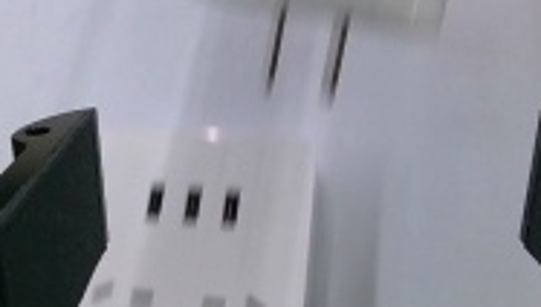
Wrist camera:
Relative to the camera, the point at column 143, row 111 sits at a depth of 277 millimetres.
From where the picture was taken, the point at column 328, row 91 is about 273 millimetres away.
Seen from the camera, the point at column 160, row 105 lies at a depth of 277 millimetres.
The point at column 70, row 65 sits 290 millimetres from the camera.
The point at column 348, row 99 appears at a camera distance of 270 millimetres.
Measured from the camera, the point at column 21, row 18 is 303 millimetres away.
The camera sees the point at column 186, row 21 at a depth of 293 millimetres.
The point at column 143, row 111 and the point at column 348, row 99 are 90 millimetres apart.
